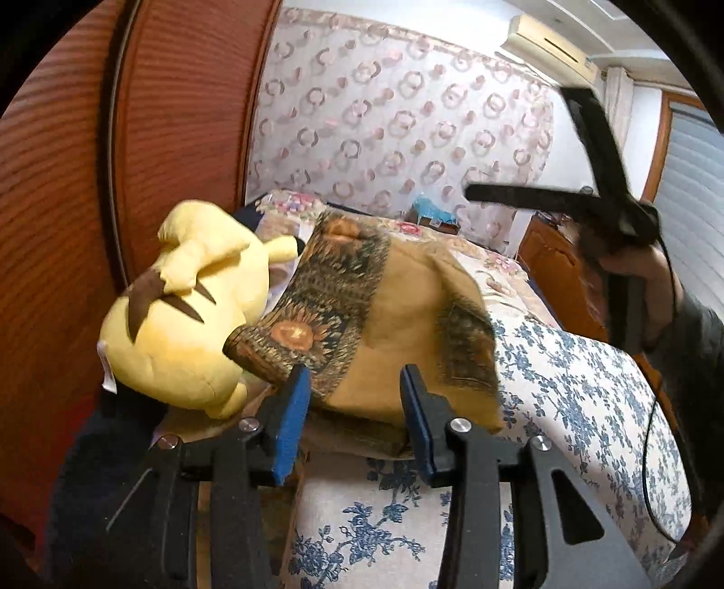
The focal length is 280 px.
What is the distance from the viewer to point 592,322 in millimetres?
1188

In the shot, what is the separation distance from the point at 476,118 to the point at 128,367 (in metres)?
2.155

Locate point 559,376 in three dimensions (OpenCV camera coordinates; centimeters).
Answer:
(26.6, 9.2, 28.5)

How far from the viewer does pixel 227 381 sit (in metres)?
0.356

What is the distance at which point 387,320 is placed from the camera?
194mm

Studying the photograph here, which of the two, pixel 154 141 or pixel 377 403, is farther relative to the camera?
pixel 154 141

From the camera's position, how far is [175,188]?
578 millimetres

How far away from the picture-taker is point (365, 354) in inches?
7.04

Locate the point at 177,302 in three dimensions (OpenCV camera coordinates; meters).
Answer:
(-0.236, -0.005, 0.320)

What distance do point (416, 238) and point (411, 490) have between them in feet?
3.853

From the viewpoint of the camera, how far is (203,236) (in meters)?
0.378

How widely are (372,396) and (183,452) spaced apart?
104 millimetres

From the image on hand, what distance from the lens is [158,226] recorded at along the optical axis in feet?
1.809

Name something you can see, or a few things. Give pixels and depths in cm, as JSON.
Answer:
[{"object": "yellow plush toy", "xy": [190, 308], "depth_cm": 33.4}, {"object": "bed", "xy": [566, 408], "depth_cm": 24.2}, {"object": "brown patterned cloth", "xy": [385, 317], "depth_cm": 19.4}]

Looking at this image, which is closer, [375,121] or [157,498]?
[157,498]

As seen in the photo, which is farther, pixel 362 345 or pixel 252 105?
pixel 252 105

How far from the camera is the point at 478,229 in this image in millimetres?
1949

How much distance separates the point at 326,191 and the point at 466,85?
1.285 meters
